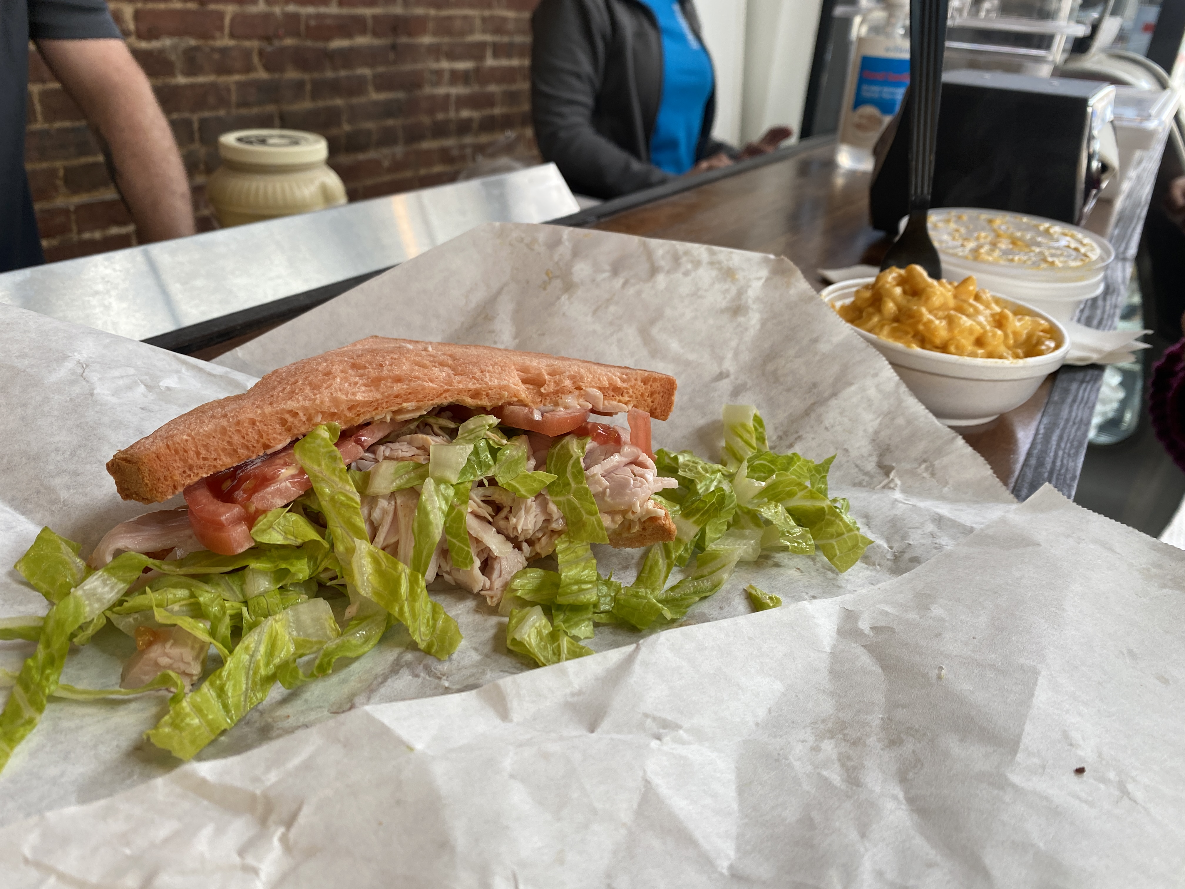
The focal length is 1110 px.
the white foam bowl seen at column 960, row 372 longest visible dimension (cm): 11.1
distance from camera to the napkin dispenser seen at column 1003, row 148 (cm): 78.1
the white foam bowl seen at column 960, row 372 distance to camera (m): 0.516
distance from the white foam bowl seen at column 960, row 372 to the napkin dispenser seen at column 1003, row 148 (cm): 33.9
